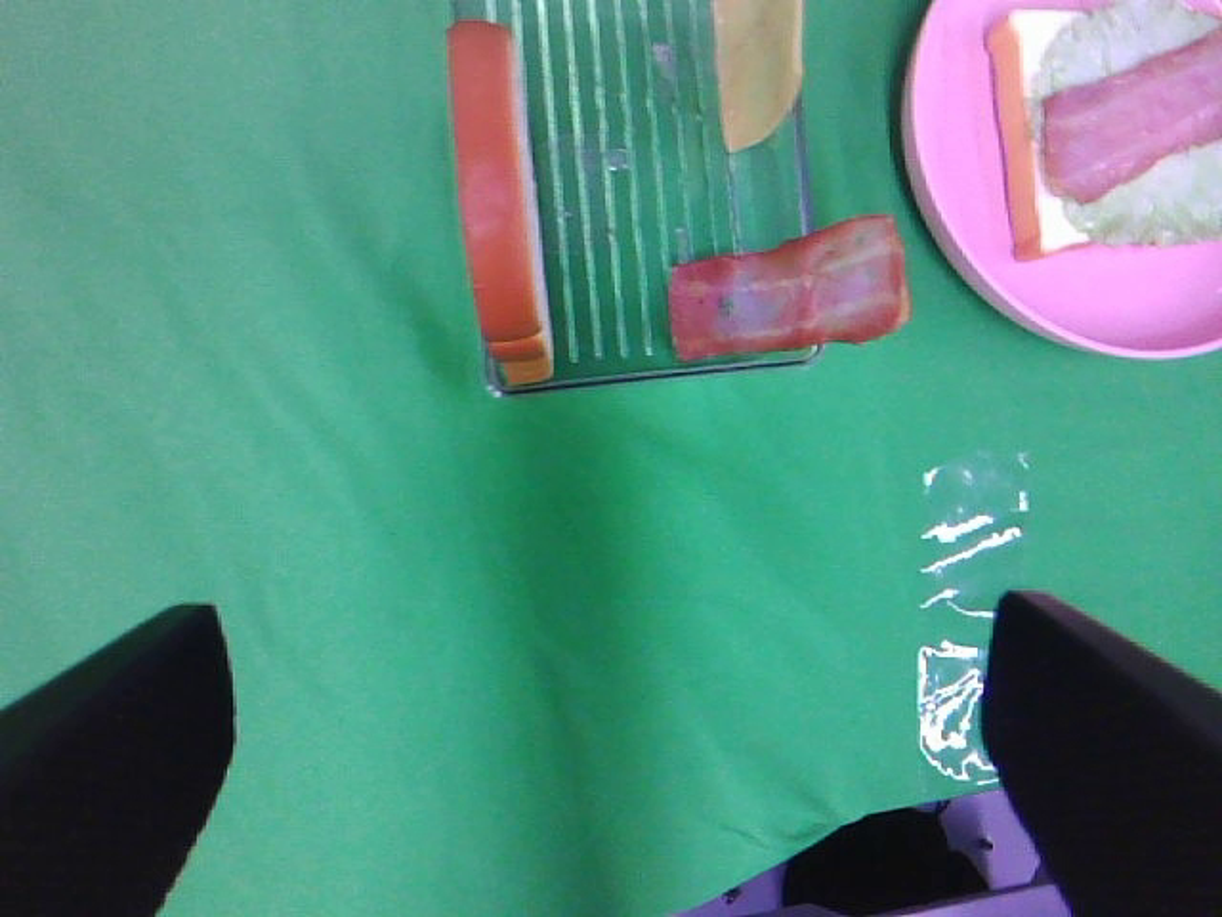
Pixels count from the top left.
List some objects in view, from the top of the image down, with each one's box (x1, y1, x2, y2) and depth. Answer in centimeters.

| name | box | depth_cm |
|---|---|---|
| pink plate | [903, 0, 1222, 359] | 42.9 |
| tan oval piece | [714, 0, 802, 153] | 37.4 |
| dark red meat slice | [1043, 29, 1222, 203] | 40.2 |
| dark red meat slice | [670, 216, 911, 361] | 34.4 |
| clear plastic wrapper | [916, 451, 1031, 787] | 42.1 |

